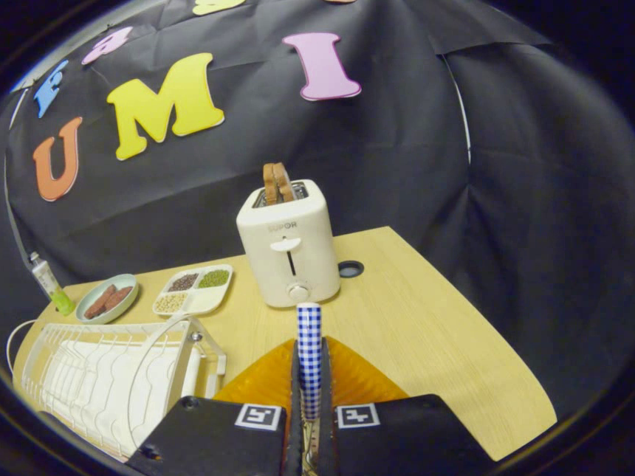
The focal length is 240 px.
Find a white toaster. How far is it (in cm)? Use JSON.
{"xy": [283, 228], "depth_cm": 27.9}
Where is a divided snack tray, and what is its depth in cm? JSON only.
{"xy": [184, 298], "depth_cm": 39.2}
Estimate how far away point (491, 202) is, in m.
0.561
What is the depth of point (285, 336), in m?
0.289
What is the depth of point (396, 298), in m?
0.324
